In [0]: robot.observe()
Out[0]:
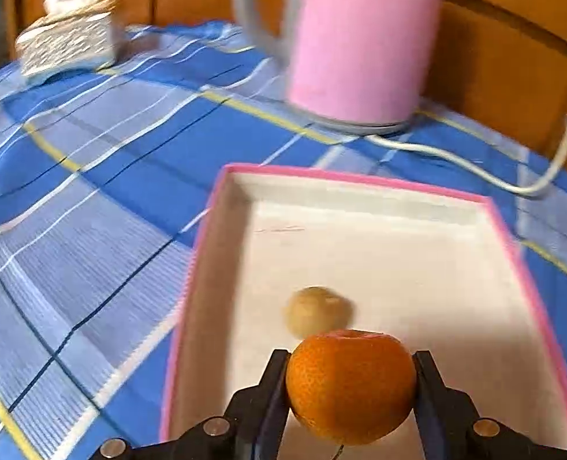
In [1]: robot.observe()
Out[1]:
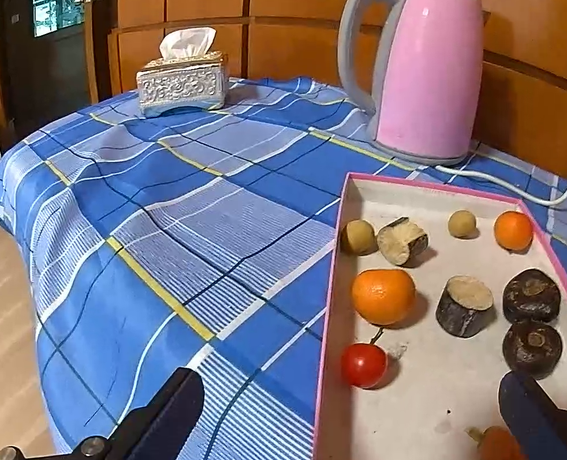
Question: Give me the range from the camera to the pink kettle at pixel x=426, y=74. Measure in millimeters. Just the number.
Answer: 367

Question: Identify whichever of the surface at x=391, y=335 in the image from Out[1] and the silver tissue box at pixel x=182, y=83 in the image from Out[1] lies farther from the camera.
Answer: silver tissue box at pixel x=182, y=83 in the image from Out[1]

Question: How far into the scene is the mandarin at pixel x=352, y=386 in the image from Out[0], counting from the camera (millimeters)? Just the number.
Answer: 86

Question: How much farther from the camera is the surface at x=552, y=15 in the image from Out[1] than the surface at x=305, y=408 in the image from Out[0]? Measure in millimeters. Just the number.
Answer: 262

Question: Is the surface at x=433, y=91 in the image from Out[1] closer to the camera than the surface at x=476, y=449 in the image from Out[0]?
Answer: No.

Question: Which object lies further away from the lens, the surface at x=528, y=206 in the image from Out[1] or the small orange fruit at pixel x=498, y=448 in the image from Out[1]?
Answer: surface at x=528, y=206 in the image from Out[1]

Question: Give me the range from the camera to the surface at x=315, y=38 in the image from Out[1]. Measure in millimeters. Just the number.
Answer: 676

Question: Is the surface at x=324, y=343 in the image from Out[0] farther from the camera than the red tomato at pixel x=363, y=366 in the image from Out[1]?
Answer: No.

